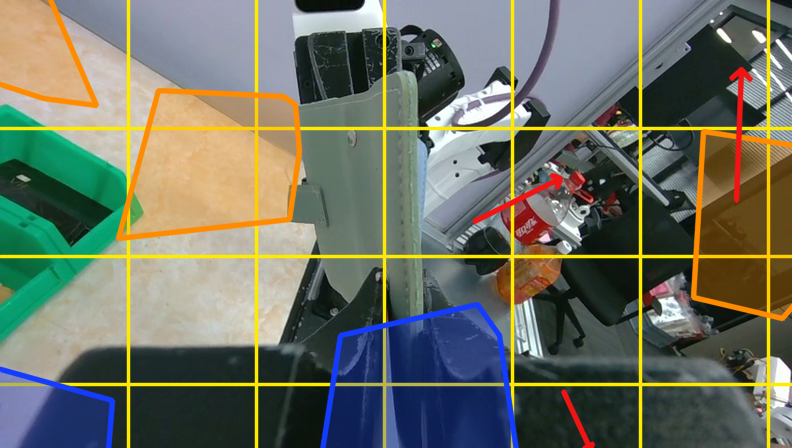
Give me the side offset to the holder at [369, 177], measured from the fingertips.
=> 1.0 cm to the left
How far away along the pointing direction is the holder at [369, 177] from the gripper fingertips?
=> 1.0 cm
